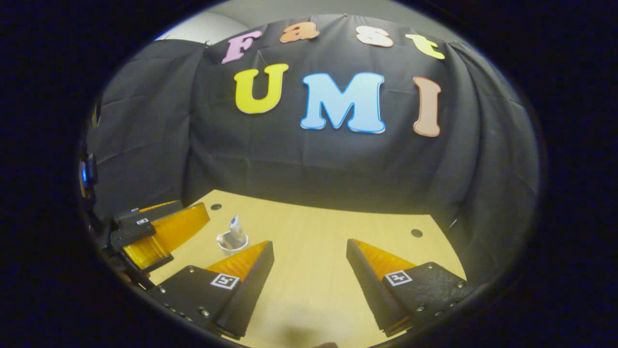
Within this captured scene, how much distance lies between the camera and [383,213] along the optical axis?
62.4cm

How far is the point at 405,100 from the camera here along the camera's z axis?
0.448m

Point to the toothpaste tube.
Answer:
[236, 225]

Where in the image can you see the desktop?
(313, 271)

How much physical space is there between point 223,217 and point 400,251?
66.1 cm

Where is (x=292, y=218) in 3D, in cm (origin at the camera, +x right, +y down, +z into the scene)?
(-6.7, 17.2, 57.6)

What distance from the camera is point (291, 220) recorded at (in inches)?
22.30

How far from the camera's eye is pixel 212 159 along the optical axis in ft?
2.773

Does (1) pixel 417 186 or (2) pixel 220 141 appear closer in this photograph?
(1) pixel 417 186

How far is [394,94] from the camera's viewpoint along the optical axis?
45.9 centimetres

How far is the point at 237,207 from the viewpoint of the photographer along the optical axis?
620mm

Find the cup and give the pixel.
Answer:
(232, 244)

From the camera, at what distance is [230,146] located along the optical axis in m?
0.776

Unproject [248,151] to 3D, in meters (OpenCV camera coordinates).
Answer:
(-0.320, -0.159, 0.749)

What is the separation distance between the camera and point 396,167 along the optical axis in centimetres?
55.2

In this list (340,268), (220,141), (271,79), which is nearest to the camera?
(340,268)

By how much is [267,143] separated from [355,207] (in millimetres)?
527

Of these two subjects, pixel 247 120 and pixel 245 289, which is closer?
pixel 245 289

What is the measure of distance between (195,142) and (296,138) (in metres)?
0.769

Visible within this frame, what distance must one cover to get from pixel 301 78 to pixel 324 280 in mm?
854
